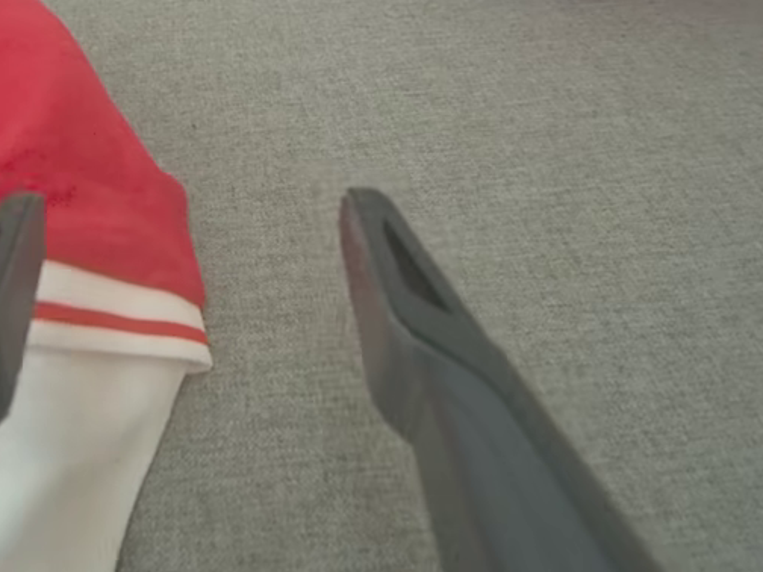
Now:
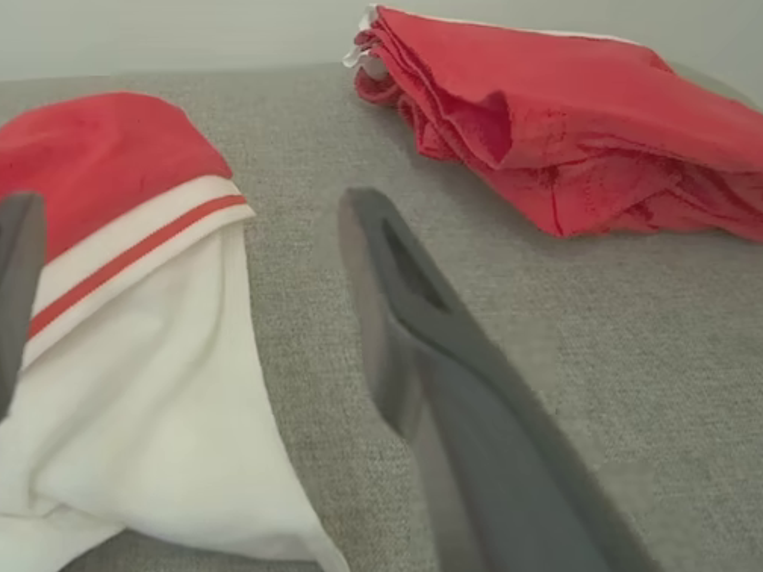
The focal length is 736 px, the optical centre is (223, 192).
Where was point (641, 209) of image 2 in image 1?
out of view
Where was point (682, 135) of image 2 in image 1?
out of view
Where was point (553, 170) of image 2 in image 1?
out of view
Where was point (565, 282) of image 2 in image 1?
[598, 18]
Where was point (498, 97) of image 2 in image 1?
out of view
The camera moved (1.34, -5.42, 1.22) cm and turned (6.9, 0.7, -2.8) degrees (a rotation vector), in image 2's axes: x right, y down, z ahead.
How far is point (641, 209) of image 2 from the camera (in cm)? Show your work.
Same point in image 1: out of view, so can't triangulate
Estimated depth: about 26.4 cm
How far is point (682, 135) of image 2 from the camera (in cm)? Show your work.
Same point in image 1: out of view, so can't triangulate
Estimated depth: about 23.3 cm
